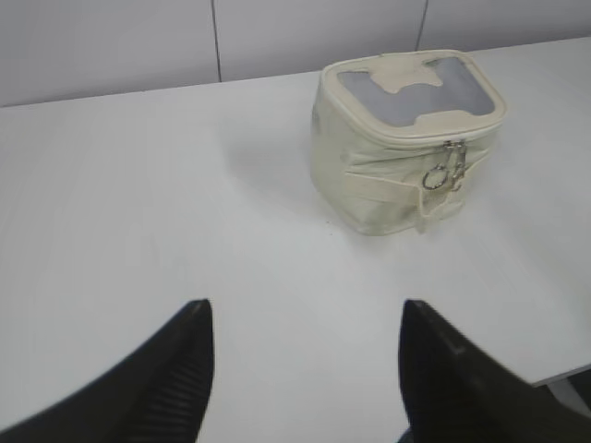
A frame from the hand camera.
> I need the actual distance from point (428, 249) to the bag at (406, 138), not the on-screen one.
Best guess: 14.3cm.
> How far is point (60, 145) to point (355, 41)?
Around 50.9cm, point to point.
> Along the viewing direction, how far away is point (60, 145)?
Estimated at 59.0cm.
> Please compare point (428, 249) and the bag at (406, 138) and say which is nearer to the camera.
the bag at (406, 138)
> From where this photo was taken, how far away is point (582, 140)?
Approximately 62.4cm.
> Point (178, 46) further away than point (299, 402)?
yes
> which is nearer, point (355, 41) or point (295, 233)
Point (295, 233).
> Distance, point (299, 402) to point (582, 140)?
roughly 52.5cm
